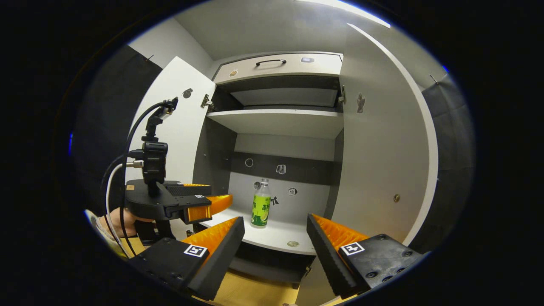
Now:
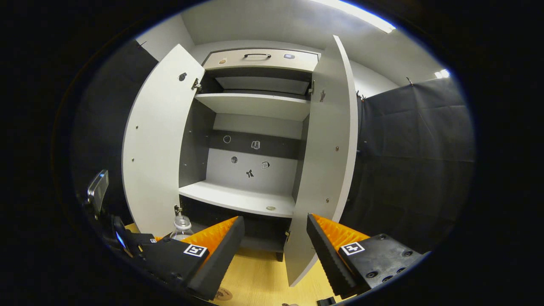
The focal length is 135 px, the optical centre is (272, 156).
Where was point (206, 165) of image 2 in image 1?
[227, 190]
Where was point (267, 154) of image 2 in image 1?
[294, 179]
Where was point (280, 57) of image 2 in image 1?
[297, 61]
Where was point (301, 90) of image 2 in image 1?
[329, 101]
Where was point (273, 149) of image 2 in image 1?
[301, 174]
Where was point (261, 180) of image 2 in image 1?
[286, 209]
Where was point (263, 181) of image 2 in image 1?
[289, 210]
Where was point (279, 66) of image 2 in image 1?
[297, 72]
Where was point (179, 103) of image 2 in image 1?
[188, 123]
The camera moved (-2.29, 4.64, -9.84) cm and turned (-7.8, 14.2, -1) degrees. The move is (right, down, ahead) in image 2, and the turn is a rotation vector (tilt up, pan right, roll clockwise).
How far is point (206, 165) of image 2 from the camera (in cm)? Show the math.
Match in image 1: (227, 190)
Lens distortion: too large to triangulate
Depth by eye ≈ 69.6 cm
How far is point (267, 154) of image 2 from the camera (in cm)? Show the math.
Match in image 1: (294, 179)
Lens distortion: small
Corrected for the turn = (294, 179) rotated by (7.8, -14.2, 1) degrees = (260, 160)
Parallax in x = 260 − 267 = -7 px, too small to triangulate
Depth by eye ≈ 68.5 cm
